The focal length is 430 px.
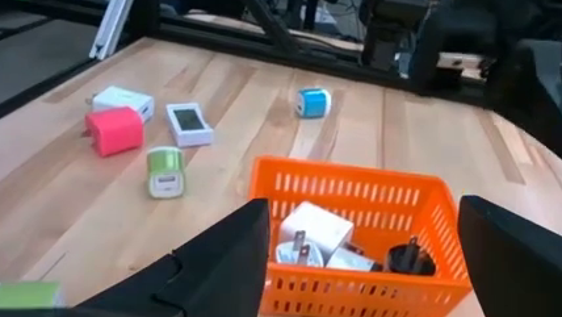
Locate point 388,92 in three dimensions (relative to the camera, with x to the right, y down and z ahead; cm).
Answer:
(16.0, -9.8, 62.2)

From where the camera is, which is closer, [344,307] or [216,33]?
[344,307]

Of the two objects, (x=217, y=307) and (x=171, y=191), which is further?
(x=171, y=191)

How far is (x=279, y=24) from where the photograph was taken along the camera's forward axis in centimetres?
63.7

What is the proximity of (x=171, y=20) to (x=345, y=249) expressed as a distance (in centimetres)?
52.5

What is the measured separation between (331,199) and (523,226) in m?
0.262

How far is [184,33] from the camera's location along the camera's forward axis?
66.9 cm

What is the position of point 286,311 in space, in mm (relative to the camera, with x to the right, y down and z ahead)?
(5, 99, 282)

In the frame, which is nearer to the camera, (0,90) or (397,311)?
(397,311)

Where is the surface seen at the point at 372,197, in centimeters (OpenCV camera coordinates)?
(7.4, 3.1, 33.8)

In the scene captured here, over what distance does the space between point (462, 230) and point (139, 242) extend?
0.276 meters

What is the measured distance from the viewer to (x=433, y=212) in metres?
0.324

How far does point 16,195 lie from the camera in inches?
14.04

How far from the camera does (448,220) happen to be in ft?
0.988

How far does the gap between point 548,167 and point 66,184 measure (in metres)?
0.516

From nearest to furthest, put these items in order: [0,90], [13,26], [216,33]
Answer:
[216,33]
[0,90]
[13,26]

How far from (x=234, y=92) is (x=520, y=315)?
0.506 meters

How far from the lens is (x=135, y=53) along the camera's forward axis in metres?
0.622

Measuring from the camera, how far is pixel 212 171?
0.410 metres

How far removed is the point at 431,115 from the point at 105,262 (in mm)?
440

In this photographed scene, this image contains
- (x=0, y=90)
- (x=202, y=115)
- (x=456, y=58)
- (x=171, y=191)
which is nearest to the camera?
(x=456, y=58)

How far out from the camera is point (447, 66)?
26.4 centimetres

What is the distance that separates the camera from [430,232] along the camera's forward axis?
321 millimetres
